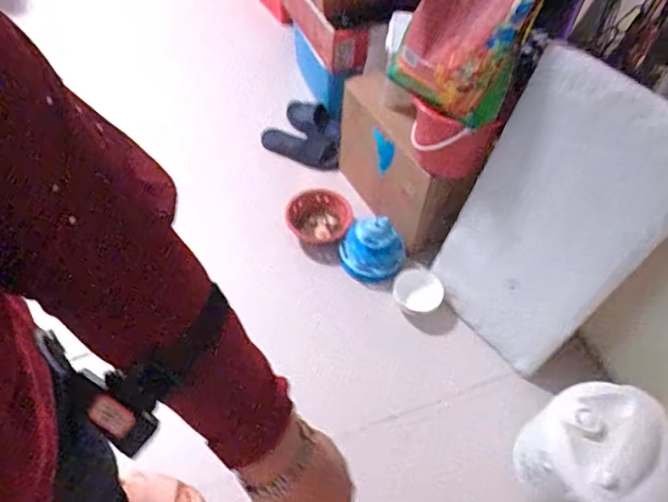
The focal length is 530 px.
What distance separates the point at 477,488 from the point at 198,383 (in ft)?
3.569

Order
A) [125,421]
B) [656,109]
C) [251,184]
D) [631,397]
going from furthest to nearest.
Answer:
[251,184] > [631,397] > [656,109] > [125,421]

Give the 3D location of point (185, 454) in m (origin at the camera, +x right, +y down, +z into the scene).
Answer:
(-0.329, 0.450, 1.136)

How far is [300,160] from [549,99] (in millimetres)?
896

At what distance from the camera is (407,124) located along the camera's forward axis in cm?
124.4

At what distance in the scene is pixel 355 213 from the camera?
5.063ft

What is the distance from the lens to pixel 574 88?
97.3cm

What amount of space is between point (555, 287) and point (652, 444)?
40.2 cm

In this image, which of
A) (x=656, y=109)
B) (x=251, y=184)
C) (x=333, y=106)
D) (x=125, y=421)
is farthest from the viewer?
(x=251, y=184)

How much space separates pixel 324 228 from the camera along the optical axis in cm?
155.0

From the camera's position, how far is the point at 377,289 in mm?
1469

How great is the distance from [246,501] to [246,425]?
0.830 meters

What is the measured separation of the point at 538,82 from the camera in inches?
40.05

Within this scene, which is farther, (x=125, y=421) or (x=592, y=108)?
(x=592, y=108)

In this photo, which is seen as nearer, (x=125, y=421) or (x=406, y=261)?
(x=125, y=421)

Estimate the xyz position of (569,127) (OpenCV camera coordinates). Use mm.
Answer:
(444, -232, 1049)

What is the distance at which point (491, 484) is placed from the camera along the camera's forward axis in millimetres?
1250

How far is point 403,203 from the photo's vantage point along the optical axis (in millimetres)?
1457

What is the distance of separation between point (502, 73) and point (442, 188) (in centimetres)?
33.3

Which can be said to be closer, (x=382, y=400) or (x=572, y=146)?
(x=572, y=146)

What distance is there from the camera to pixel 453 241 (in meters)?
1.407

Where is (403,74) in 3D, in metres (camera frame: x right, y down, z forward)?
(0.148, -0.381, 1.176)

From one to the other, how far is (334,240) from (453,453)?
63.0 centimetres
